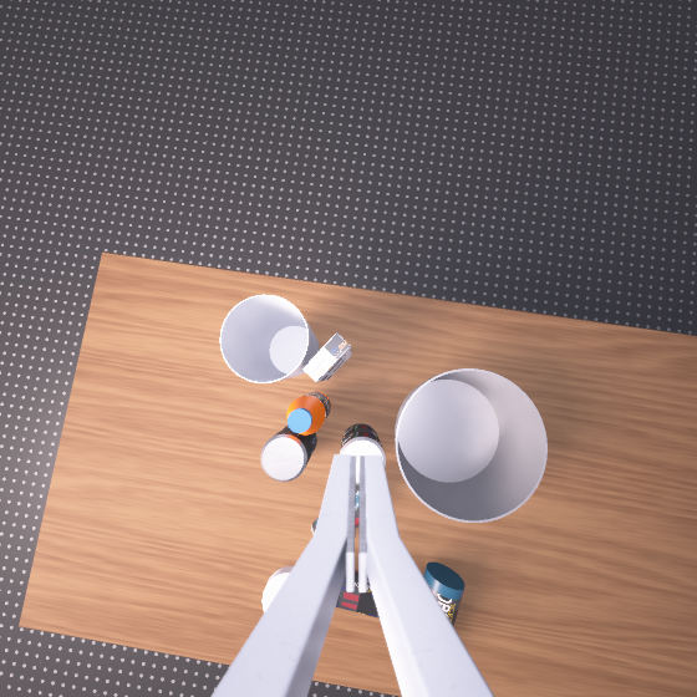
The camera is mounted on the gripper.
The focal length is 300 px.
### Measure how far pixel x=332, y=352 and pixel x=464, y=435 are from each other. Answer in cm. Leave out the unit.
31.4

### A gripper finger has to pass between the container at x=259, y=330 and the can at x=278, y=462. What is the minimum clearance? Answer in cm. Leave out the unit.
7.6

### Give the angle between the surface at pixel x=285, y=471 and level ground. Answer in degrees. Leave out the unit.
0

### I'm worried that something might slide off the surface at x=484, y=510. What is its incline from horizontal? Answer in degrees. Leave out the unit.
84

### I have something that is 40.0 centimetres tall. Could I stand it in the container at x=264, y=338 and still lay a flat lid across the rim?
No.

